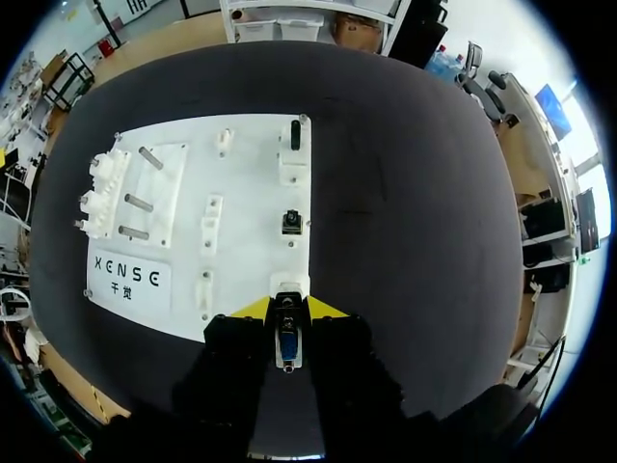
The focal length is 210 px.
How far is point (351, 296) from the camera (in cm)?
18.7
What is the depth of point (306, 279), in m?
0.182
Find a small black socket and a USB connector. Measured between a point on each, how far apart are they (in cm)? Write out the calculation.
Small black socket: pixel (291, 222), depth ≈ 16.8 cm
USB connector: pixel (287, 340), depth ≈ 9.8 cm
Offset in the image plane ≈ 6.5 cm
Depth offset = 16.8 - 9.8 = 7.0 cm
Distance = √(offset in the image plane² + depth offset²) = √(6.5² + 7.0²) = 9.6 cm
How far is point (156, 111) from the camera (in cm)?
22.0
